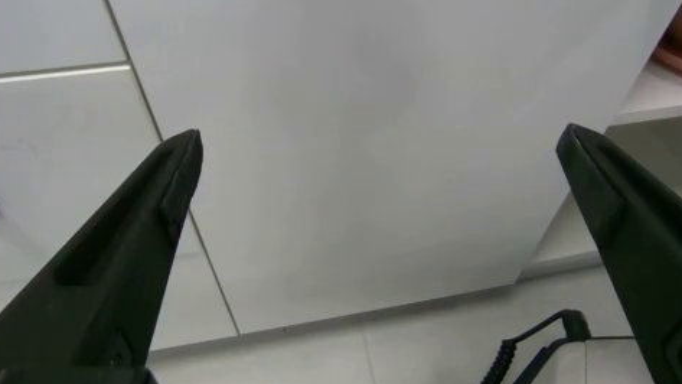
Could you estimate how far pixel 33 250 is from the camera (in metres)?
0.414

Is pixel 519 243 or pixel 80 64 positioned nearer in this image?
pixel 80 64

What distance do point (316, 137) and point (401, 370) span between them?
46.5cm

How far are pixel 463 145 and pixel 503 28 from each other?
114 millimetres

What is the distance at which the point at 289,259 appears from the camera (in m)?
0.493

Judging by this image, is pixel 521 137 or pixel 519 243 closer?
pixel 521 137

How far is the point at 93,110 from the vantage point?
31.0 cm

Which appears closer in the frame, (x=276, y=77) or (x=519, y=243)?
(x=276, y=77)

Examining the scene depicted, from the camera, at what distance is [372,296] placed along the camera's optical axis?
0.600 m

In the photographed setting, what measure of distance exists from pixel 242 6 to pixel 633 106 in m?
0.398

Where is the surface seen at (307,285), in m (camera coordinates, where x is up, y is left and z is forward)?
(-0.105, 0.036, 0.542)

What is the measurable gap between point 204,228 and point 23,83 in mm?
185

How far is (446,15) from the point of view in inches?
11.85

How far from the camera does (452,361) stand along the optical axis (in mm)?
710

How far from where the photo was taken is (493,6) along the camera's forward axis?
0.994ft

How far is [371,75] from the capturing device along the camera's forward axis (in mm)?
328

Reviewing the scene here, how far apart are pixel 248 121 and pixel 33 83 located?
132mm

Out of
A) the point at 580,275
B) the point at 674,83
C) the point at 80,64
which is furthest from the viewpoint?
the point at 580,275

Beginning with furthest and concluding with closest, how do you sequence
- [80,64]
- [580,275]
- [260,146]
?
[580,275]
[260,146]
[80,64]

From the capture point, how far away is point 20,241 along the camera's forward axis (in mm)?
403

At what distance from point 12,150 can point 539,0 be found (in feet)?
1.209

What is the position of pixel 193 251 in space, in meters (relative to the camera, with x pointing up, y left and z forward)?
(-0.056, 0.138, 0.454)

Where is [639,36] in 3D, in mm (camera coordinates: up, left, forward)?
(118, -228, 352)
